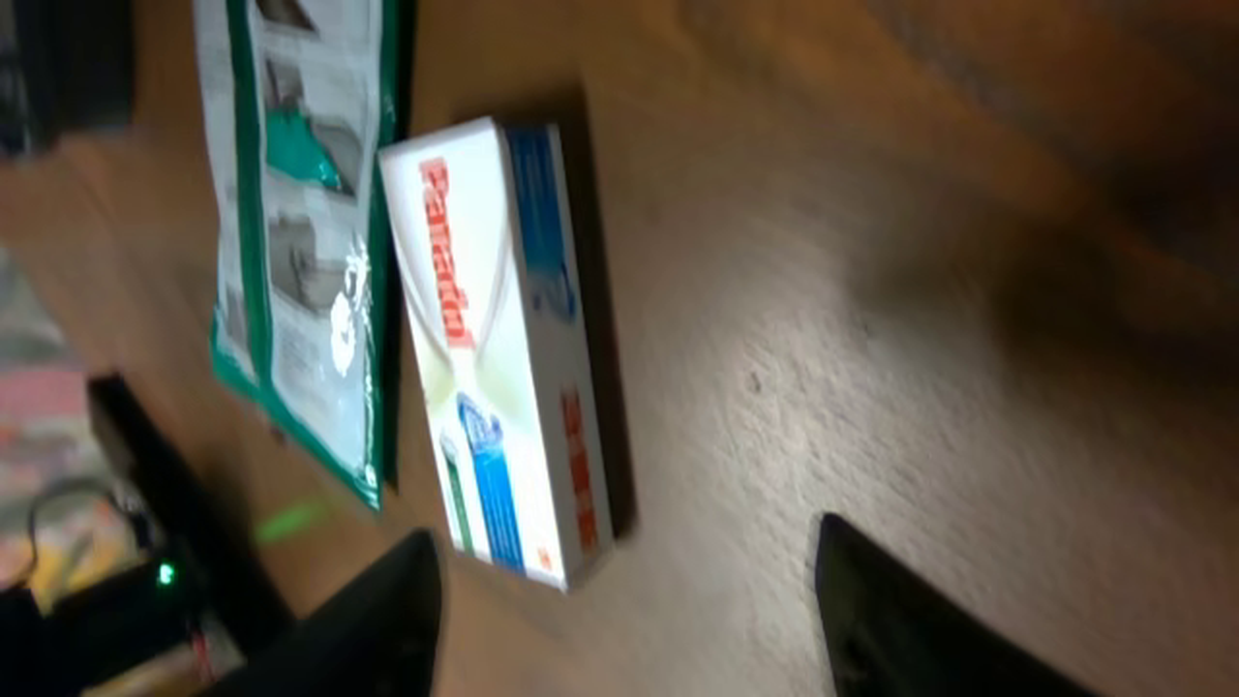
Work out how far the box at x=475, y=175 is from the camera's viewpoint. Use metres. I'd say 0.150 metres.
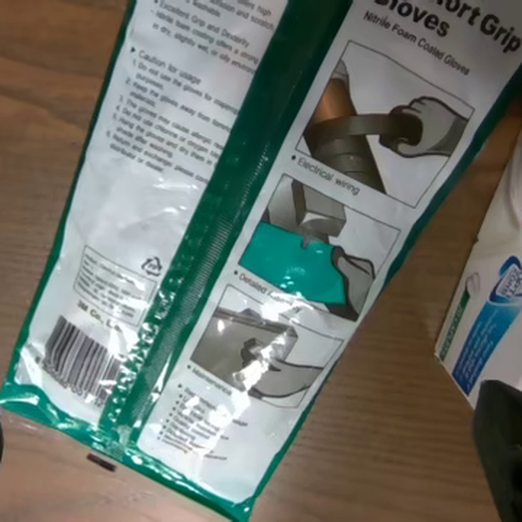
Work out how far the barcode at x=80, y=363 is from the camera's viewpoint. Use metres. I'd say 0.210 metres.
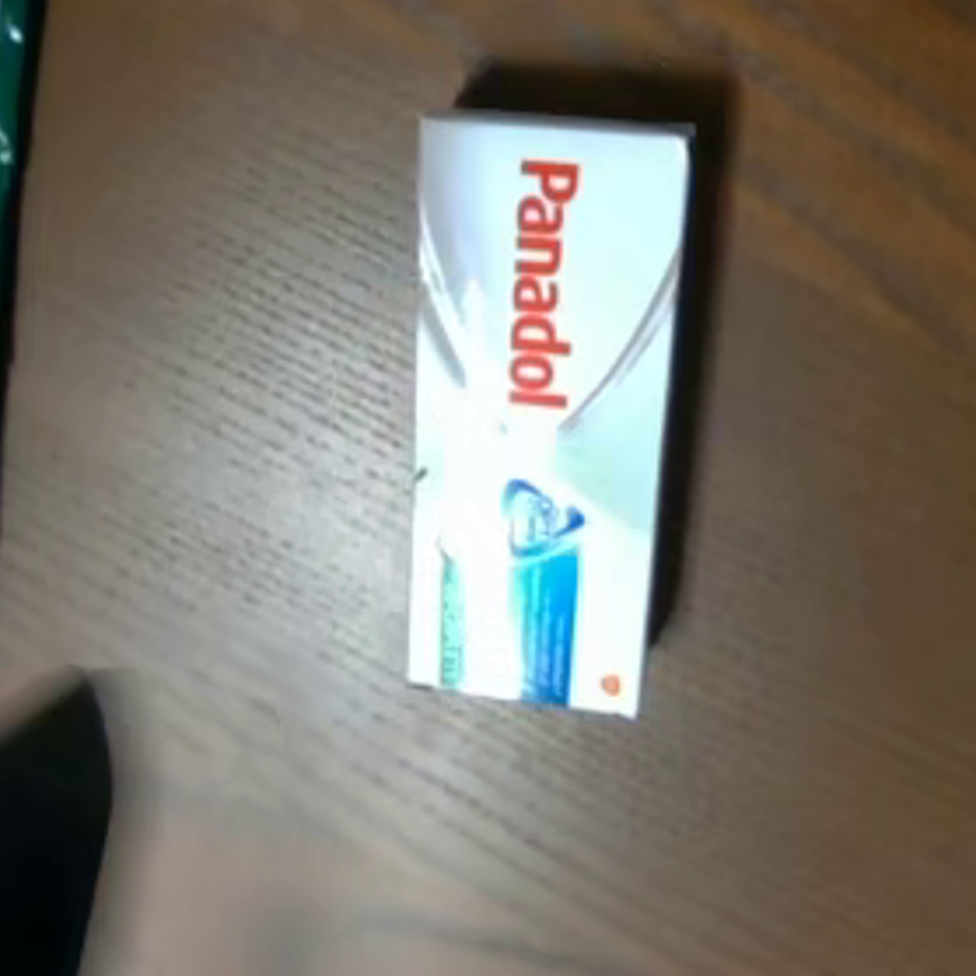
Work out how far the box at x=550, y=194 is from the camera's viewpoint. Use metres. I'd say 0.209 metres.
